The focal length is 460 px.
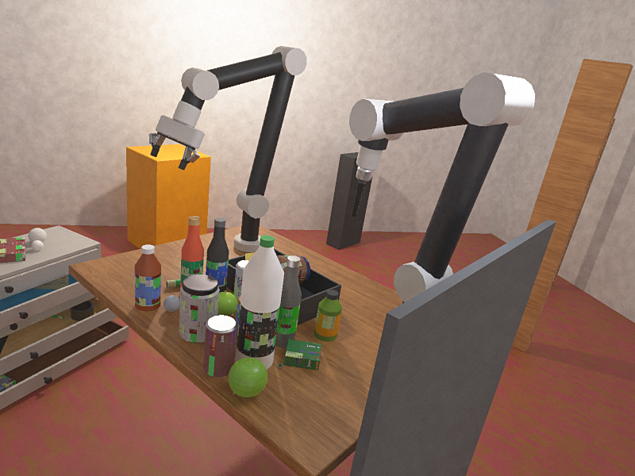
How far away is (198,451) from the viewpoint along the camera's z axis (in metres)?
1.62

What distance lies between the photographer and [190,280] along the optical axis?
1093mm

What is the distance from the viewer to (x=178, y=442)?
1.64 meters

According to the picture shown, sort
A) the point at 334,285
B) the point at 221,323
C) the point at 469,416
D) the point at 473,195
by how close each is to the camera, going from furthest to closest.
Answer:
the point at 334,285, the point at 469,416, the point at 473,195, the point at 221,323

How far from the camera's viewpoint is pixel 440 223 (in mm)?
1116

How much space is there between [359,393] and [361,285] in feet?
1.74

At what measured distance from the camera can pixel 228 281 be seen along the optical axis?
1.37 meters

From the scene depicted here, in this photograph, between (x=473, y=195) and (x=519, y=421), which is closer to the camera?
(x=473, y=195)

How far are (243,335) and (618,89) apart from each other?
1.97 m

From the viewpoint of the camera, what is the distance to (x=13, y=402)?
67.00 inches

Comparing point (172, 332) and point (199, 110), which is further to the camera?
point (199, 110)

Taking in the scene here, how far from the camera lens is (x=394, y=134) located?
4.135 ft

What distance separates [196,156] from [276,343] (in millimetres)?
592

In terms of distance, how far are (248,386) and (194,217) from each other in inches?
19.82

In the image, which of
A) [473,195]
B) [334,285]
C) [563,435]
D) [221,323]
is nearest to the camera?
[221,323]

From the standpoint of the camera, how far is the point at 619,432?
2.02 metres

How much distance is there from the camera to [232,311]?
3.979ft

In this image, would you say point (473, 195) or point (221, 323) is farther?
point (473, 195)

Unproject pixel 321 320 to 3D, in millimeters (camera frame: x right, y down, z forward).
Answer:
(11, 211, 1176)

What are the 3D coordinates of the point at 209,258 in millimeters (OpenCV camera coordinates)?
(-297, 55, 1266)

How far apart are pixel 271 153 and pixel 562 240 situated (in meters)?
1.57

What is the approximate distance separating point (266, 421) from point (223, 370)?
0.511 ft

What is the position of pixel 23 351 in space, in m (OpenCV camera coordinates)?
(-1.105, 0.425, 1.737)
